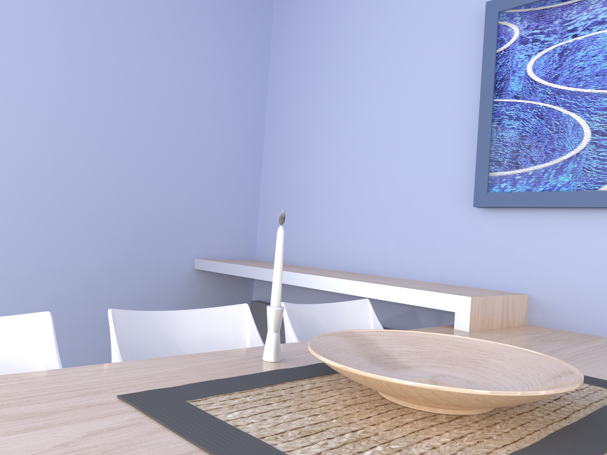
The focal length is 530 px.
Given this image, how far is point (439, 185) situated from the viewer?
8.19 ft

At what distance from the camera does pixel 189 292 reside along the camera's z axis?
3155 mm

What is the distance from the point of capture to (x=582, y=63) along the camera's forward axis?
1.99 metres

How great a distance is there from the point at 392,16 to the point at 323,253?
1336 millimetres

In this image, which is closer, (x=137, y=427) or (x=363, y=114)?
(x=137, y=427)

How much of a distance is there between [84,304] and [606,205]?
7.97 feet

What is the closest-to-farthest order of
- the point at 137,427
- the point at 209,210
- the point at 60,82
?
the point at 137,427, the point at 60,82, the point at 209,210

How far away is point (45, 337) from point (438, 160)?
1.89m

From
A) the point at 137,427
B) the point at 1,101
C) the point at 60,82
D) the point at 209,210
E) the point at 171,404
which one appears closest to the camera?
the point at 137,427

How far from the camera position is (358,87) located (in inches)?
115

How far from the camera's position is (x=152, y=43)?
2944 mm

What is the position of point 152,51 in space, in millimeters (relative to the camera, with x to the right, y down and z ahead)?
(-848, -985, 2945)

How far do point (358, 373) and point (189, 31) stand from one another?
2774mm

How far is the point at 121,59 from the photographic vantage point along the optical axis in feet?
9.27

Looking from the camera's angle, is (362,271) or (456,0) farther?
(362,271)

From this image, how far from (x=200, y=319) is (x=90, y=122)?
1637 millimetres

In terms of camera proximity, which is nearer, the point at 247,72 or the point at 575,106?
the point at 575,106

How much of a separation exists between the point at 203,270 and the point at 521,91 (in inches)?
79.4

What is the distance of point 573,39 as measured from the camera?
2.02 meters

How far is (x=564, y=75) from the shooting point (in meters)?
2.04

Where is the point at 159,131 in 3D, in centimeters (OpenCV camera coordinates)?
(-82, -54, 299)

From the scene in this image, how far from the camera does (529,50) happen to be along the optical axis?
2.15m

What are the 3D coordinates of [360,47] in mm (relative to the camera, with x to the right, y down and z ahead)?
(318, -1004, 2925)
